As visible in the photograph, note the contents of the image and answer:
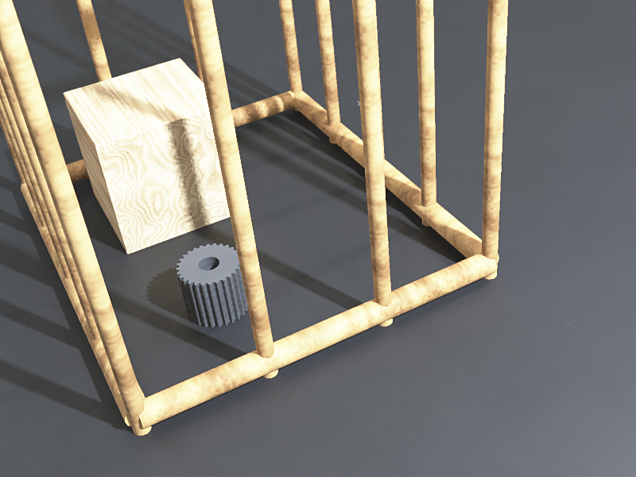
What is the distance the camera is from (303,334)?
32.5 cm

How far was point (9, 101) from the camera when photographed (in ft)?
0.888

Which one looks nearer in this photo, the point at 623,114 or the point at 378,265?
the point at 378,265

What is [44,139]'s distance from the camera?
0.763 feet

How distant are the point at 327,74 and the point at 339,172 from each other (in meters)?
0.051

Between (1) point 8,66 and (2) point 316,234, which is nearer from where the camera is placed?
(1) point 8,66

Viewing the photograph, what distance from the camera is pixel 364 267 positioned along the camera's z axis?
371mm

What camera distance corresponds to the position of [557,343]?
12.75 inches

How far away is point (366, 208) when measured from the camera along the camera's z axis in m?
0.406

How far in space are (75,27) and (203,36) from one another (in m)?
0.422

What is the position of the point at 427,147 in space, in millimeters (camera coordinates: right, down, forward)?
(47, -39, 364)

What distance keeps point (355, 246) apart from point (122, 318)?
10.8 centimetres

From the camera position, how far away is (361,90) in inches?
10.94

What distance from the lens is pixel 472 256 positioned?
353mm

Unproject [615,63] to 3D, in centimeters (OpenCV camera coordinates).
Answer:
(17.5, -10.3, 49.7)

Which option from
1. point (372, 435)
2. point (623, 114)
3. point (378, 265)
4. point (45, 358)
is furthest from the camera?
point (623, 114)

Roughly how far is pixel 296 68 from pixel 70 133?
13.9 centimetres
